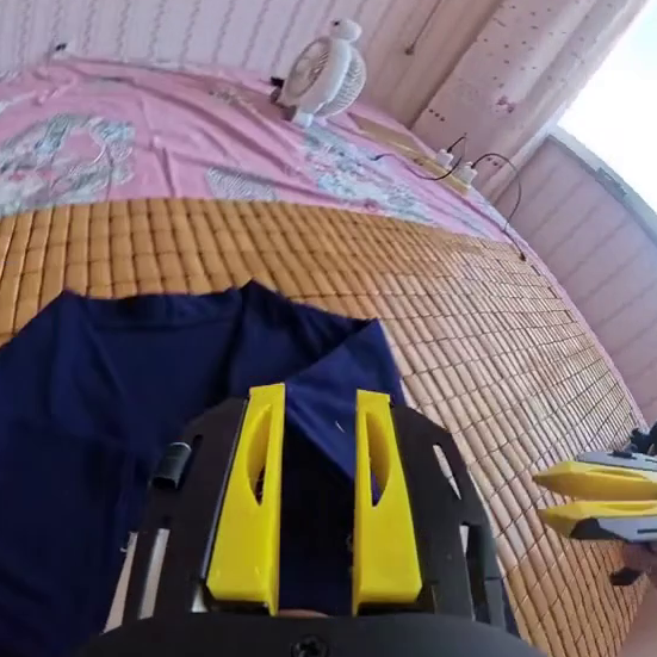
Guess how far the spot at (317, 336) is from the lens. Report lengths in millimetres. approx. 430mm
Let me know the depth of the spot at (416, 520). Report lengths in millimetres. approx. 68mm
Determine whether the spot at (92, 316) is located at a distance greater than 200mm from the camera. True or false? true
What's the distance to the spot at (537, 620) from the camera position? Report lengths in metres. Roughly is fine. approx. 0.29m
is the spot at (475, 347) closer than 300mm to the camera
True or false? false
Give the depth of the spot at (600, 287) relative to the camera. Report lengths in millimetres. approx. 1515mm
